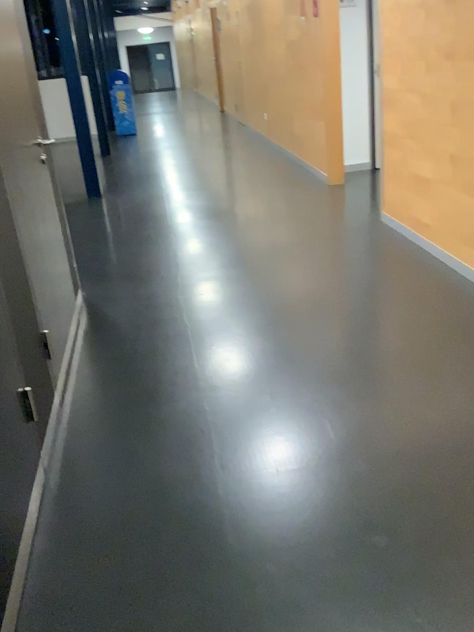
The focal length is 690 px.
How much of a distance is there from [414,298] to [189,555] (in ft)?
7.21

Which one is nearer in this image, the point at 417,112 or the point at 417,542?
the point at 417,542

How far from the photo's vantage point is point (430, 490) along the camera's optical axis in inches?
87.5

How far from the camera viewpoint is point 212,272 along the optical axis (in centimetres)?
451

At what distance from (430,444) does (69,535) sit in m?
1.28

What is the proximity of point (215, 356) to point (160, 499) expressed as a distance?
3.66ft

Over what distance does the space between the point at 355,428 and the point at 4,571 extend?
4.46 ft

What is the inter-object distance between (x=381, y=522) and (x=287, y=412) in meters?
0.77

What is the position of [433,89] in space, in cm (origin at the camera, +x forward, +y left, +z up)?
(408, -116, 134)

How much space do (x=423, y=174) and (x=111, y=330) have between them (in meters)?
2.20

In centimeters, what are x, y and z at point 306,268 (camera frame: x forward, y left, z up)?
(439, -44, 30)

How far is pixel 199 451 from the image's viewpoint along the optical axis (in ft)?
8.46

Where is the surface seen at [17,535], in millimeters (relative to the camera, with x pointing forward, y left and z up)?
(1975, 631, -630)

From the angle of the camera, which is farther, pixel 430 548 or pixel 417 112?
pixel 417 112

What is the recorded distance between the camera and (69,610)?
1892mm

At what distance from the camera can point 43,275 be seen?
3.19 m

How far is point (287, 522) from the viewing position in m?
2.14

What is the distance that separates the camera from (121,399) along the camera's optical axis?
3.02 metres

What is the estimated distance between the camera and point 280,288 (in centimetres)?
412

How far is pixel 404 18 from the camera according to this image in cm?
440
